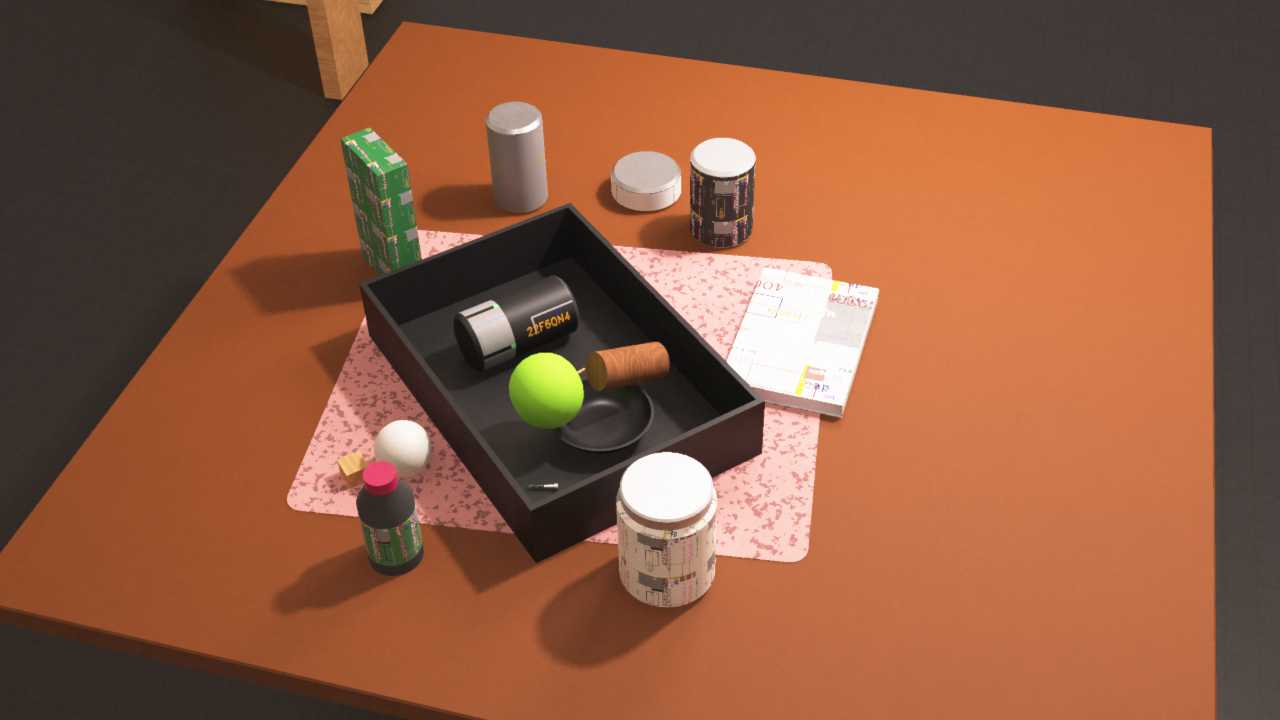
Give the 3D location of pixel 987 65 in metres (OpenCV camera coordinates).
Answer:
(0.738, -0.625, 3.124)

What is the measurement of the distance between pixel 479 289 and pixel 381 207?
5.86 inches

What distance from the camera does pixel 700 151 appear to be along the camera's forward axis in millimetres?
1677

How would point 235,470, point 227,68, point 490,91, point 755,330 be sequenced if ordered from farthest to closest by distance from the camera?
point 227,68, point 490,91, point 755,330, point 235,470

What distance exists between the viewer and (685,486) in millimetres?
1288

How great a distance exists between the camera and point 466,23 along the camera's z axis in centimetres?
328.9

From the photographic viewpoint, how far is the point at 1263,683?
1989mm

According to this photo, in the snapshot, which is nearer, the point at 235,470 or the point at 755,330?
the point at 235,470

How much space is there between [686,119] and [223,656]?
3.092 ft

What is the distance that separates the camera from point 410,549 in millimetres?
1363

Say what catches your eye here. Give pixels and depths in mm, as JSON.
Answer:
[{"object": "block", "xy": [352, 469], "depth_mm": 1449}, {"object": "box", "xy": [381, 202], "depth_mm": 1581}]

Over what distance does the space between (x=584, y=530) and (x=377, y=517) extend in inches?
7.79

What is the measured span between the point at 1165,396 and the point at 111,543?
3.510 feet

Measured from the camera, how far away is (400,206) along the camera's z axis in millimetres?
1599

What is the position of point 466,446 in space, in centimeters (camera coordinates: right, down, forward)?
(-17.0, 8.5, 144.1)

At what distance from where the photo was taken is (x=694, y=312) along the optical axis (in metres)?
1.640

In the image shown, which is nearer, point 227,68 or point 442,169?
point 442,169

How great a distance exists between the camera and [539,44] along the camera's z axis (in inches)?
81.16
